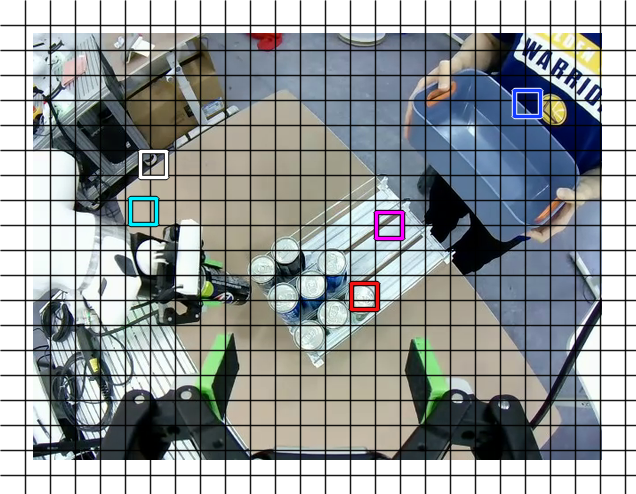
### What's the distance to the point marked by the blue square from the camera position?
0.491 m

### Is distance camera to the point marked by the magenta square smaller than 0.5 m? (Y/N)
N

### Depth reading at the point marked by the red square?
0.522 m

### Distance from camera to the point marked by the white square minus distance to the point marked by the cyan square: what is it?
1.108 m

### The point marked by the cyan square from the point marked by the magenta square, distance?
0.630 m

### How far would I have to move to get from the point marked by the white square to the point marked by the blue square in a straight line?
2.065 m

